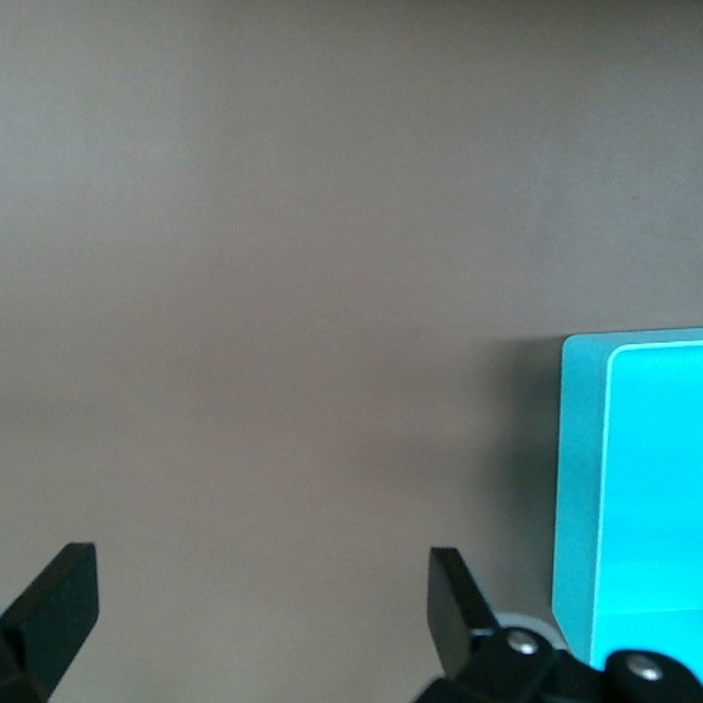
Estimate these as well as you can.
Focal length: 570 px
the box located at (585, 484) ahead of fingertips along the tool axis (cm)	32.6
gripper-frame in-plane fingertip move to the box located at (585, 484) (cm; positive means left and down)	[-26.3, 9.5]
